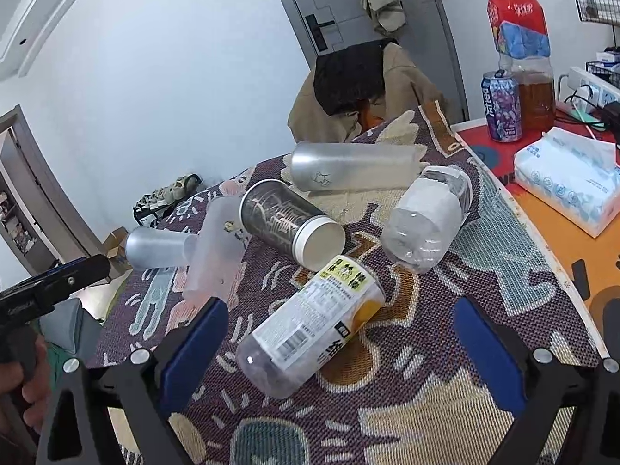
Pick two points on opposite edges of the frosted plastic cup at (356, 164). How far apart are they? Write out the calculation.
Physical size ≈ 7.1 cm
Opposite edges: (356, 143), (356, 190)
Size in pixels = 190 - 143 = 47 px
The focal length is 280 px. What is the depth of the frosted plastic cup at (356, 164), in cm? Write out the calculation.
Distance from the camera = focal length * physical size / size in pixels = 280 * 7.1 / 47 = 42.3 cm
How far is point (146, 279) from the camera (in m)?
0.444
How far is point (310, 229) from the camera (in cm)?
29.6
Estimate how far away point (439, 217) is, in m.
0.251
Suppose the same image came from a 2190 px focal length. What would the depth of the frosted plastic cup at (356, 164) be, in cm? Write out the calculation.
Distance from the camera = focal length * physical size / size in pixels = 2190 * 7.1 / 47 = 330.8 cm
